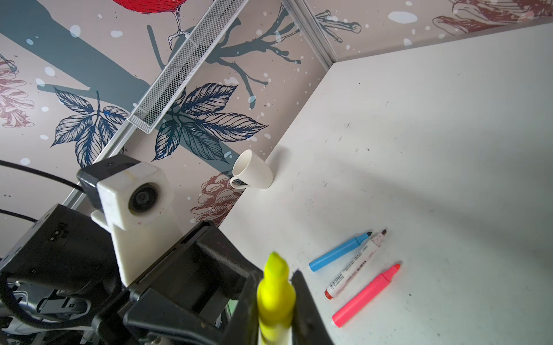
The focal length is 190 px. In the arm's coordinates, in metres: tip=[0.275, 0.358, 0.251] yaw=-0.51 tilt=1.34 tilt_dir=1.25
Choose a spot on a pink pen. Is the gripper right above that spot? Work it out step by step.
Pink pen: pixel (366, 295)
Where the gripper would land: (409, 343)
Offset right in the picture ≈ -0.030 m
Offset up in the picture ≈ 0.048 m
Picture right, in the arm's axes = (cos(yaw), sin(yaw)) = (cos(-0.51), sin(-0.51)) = (0.873, -0.488)
Picture up, in the arm's axes = (-sin(yaw), cos(yaw)) = (0.488, 0.873)
Move = offset right × picture right + offset up × picture up = -0.030 × (0.873, -0.488) + 0.048 × (0.488, 0.873) = (-0.003, 0.057) m
Target = tip + move = (0.275, 0.358) + (-0.003, 0.057) = (0.272, 0.415) m
Length of the move = √((-0.003)² + 0.057²) = 0.057 m
Lined up (within 0.02 m)? 0.057 ≥ 0.02, so no
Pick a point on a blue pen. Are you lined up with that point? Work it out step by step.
Blue pen: pixel (339, 250)
Where the gripper would land: (409, 343)
Offset right in the picture ≈ -0.052 m
Offset up in the picture ≈ 0.114 m
Picture right, in the arm's axes = (cos(yaw), sin(yaw)) = (cos(-0.51), sin(-0.51)) = (0.873, -0.488)
Picture up, in the arm's axes = (-sin(yaw), cos(yaw)) = (0.488, 0.873)
Move = offset right × picture right + offset up × picture up = -0.052 × (0.873, -0.488) + 0.114 × (0.488, 0.873) = (0.010, 0.125) m
Target = tip + move = (0.275, 0.358) + (0.010, 0.125) = (0.285, 0.483) m
Length of the move = √(0.010² + 0.125²) = 0.125 m
Lined up (within 0.02 m)? 0.125 ≥ 0.02, so no
